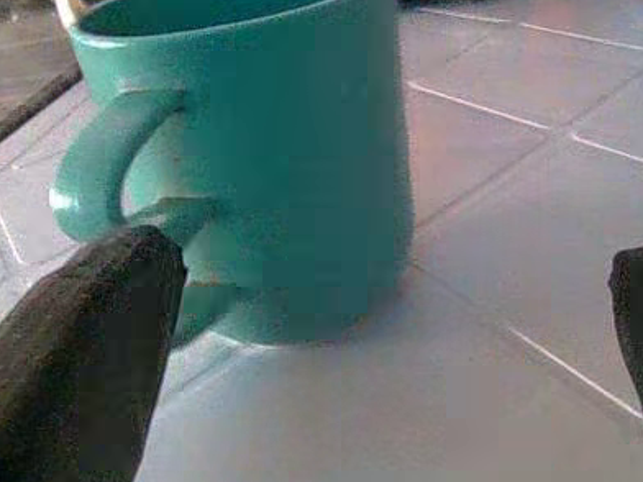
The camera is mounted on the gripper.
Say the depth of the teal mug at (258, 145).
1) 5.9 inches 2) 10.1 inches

1)

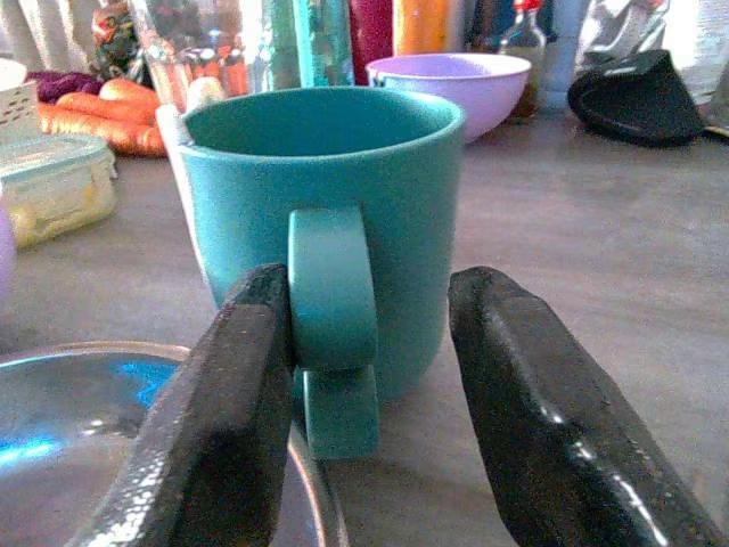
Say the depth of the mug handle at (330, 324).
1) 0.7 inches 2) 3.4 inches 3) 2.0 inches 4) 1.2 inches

2)

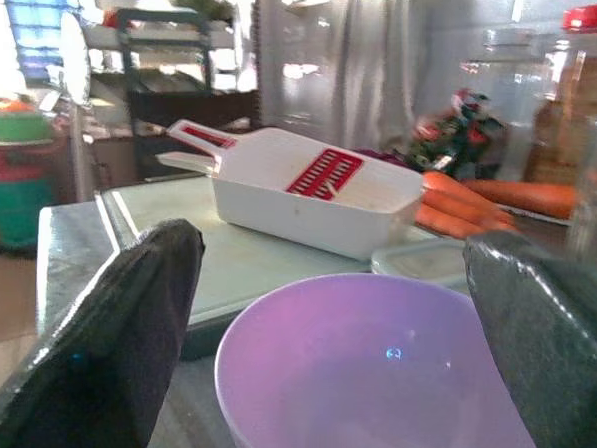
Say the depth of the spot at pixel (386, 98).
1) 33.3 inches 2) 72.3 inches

1)

